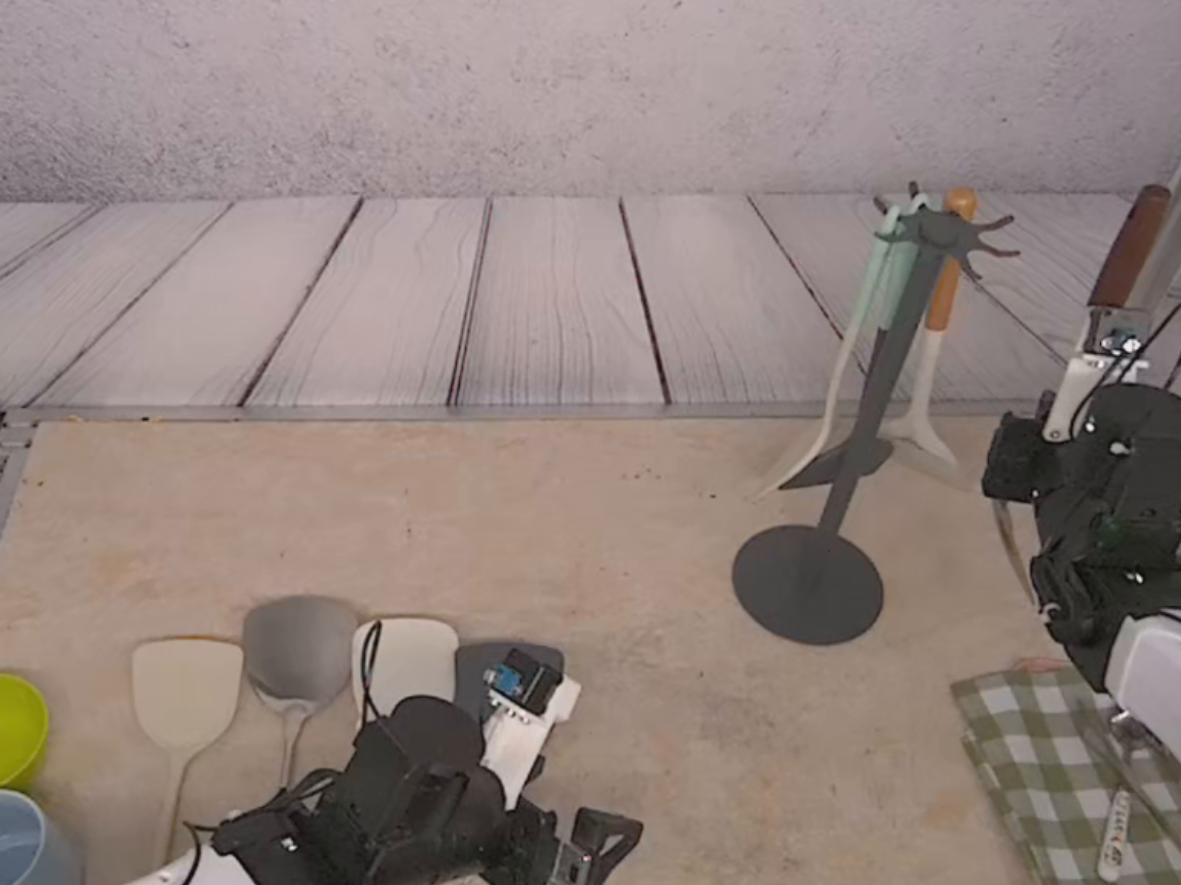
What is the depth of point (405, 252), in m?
1.128
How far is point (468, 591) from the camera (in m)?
1.091
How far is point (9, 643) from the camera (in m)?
1.057
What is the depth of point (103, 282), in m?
1.154
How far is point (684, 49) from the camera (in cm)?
97.3
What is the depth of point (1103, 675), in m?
0.638
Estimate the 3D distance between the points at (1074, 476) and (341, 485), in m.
0.693
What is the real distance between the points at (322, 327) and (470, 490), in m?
0.226
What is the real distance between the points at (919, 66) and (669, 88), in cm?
21.1
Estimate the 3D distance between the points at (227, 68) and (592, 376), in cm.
48.9
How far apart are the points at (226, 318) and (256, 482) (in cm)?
17.0
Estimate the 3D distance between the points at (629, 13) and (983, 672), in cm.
64.2
